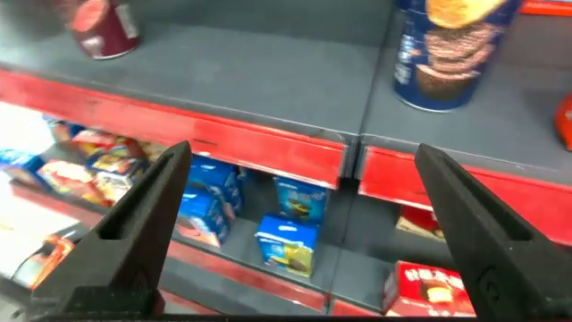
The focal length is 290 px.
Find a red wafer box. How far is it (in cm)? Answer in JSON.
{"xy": [424, 290], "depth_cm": 44.1}
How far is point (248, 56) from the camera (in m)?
0.31
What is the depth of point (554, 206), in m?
0.20
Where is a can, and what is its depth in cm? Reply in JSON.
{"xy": [453, 28], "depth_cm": 19.6}
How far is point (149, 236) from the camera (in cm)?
8.3
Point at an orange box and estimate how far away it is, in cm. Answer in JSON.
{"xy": [563, 119], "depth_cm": 20.8}
